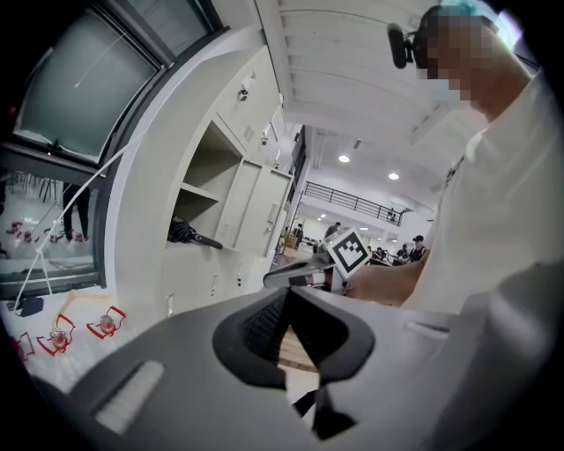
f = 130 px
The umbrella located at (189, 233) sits 43.0 cm from the camera.
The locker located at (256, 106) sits 48.2 cm from the camera.
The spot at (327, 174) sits 618.8 cm from the camera.
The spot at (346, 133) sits 151.9 cm from the camera.
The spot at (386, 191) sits 577.9 cm from the camera.
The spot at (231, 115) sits 38.4 cm from the camera.
